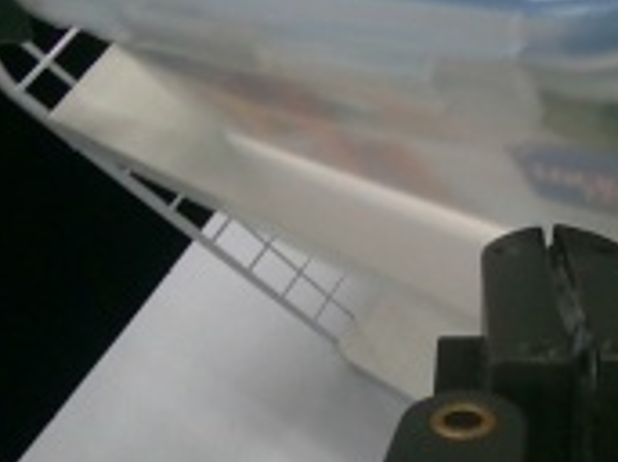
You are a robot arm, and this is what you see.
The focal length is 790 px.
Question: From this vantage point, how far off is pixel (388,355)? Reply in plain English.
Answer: Looking through the camera, pixel (388,355) is about 407 millimeters away.

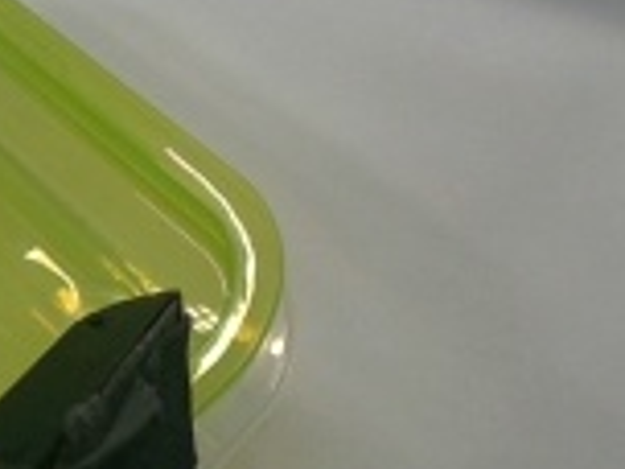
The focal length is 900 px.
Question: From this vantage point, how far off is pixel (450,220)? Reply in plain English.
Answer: Looking through the camera, pixel (450,220) is about 181 millimeters away.

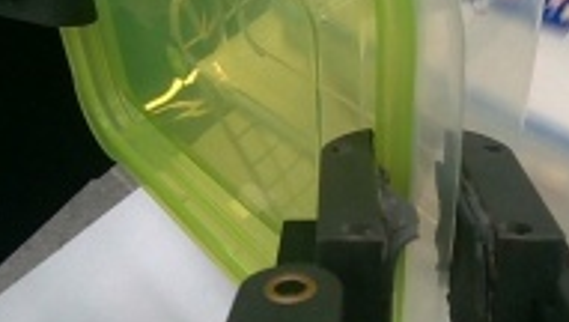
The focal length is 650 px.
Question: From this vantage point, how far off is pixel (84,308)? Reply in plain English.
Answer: Looking through the camera, pixel (84,308) is about 556 millimeters away.

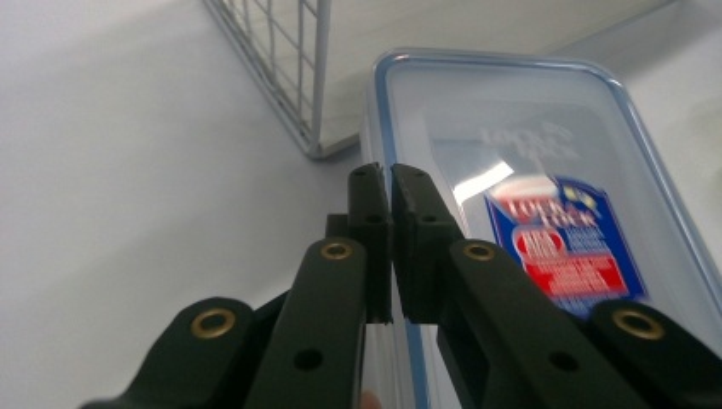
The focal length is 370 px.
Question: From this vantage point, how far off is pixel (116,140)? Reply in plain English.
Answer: Looking through the camera, pixel (116,140) is about 190 millimeters away.

